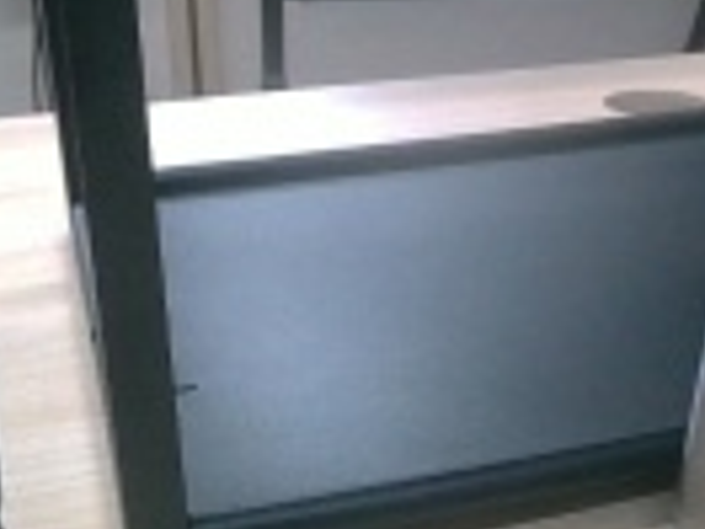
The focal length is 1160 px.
Does the camera see point (499, 13) from a shorter distance than point (296, 237)? (yes/no)

no

Along the viewing direction, how far away is point (34, 456) in centimetres?

around 32.3 centimeters

What's the range from the camera to point (403, 13) in centimetres?

around 172.1 centimeters

Measure how far point (552, 98) and point (296, 237) are from each other. I need it in centimetres.

around 24.0 centimeters

I'd like the distance from the camera to point (360, 285). I need it in centimetres.

around 38.8 centimeters

How far away from the viewer does point (606, 515) sit in centimetres?

around 28.7 centimeters

Find the distance between point (552, 98) and the camera. I need it in centimetres.

around 61.8 centimeters

